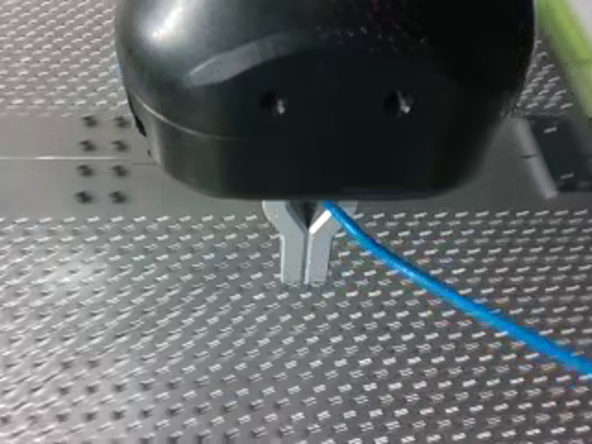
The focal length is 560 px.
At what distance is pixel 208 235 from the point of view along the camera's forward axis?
0.494 metres

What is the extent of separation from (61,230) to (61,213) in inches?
0.70

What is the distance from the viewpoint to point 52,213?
48.6 centimetres

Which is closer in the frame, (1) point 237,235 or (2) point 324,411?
(2) point 324,411

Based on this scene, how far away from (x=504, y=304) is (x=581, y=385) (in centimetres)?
8.5

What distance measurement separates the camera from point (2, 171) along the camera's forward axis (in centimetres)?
50.4

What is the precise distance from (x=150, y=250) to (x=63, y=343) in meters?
0.104

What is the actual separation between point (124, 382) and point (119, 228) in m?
0.138

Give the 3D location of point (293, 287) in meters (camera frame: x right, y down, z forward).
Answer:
(-0.002, 0.056, 0.478)

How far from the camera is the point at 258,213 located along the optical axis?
51.4 cm

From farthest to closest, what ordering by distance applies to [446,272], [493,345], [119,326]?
[446,272] → [493,345] → [119,326]

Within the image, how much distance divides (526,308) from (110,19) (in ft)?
1.717

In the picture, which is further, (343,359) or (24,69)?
(24,69)

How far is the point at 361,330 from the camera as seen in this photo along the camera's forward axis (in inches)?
18.28

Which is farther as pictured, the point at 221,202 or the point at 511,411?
the point at 221,202

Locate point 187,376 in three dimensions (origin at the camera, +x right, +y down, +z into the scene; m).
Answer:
(-0.083, 0.119, 0.424)

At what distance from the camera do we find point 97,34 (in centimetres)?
61.4

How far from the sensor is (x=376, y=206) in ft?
1.757

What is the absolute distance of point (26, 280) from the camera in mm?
449

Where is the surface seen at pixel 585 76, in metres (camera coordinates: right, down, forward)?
(0.331, -0.166, 0.672)

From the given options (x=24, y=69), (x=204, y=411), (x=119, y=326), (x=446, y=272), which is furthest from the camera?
(x=24, y=69)

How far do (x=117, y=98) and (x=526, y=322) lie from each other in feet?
1.439

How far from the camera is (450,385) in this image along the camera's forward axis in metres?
0.450
